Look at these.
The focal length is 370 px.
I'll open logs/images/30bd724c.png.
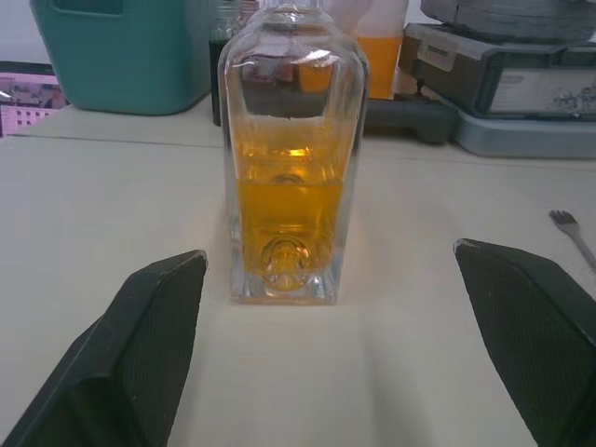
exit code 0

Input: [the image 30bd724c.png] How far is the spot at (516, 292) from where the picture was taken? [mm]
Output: 74mm
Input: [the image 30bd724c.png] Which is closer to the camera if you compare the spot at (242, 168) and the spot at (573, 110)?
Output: the spot at (242, 168)
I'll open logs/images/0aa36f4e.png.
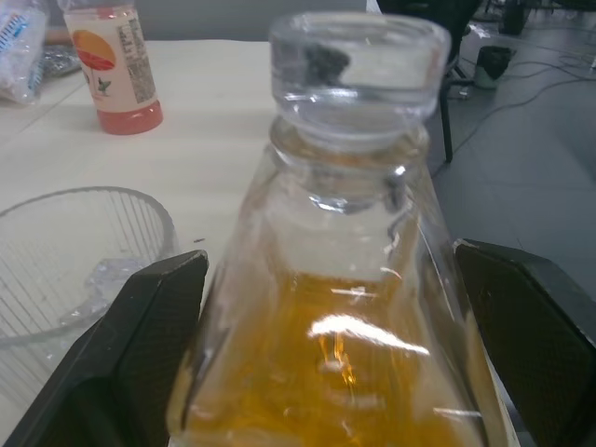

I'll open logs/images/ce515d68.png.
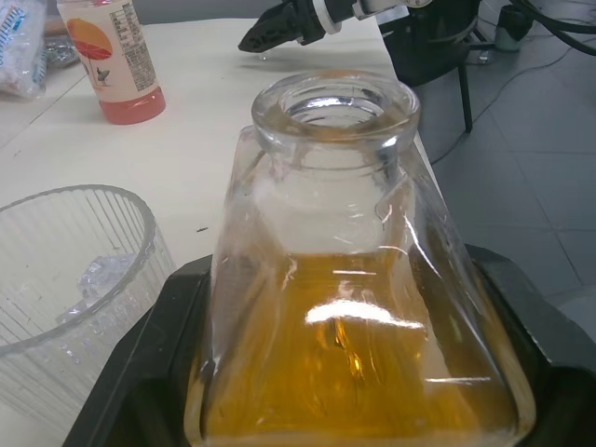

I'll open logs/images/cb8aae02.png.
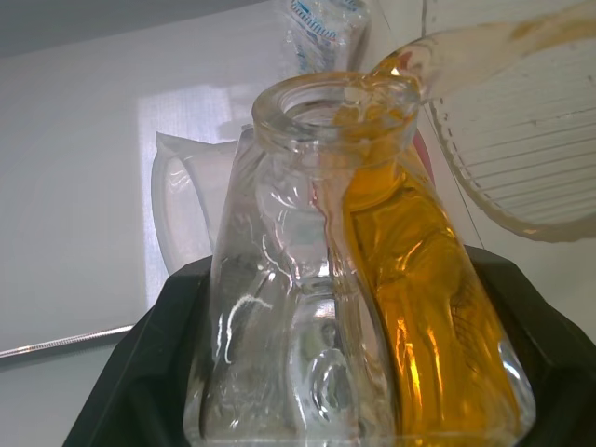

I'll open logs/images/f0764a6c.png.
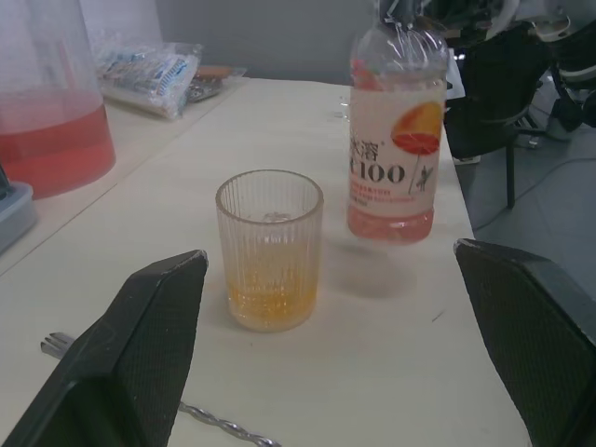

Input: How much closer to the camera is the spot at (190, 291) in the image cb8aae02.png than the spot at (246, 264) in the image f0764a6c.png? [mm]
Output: 161mm
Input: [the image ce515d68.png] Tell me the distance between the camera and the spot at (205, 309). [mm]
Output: 67mm
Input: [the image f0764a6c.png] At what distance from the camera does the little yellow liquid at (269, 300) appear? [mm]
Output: 245mm
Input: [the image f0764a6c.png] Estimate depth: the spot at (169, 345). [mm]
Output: 73mm
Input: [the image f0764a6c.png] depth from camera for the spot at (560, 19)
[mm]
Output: 336mm
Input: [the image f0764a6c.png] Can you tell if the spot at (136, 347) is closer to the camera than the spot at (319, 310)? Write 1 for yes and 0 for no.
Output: 1
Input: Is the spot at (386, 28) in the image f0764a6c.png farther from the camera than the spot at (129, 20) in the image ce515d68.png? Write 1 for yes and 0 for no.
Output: 0
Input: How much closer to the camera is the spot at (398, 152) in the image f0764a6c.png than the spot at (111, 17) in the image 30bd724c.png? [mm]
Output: 114mm
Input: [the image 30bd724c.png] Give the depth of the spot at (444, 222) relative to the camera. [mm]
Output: 251mm
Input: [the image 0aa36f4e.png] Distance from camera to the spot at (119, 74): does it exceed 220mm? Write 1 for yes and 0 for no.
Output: 1
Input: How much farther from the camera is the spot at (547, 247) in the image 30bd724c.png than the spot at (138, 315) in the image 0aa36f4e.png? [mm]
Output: 168mm
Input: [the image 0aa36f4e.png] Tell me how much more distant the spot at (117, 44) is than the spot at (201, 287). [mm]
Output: 236mm
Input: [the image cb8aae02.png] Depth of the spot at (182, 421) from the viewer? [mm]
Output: 61mm
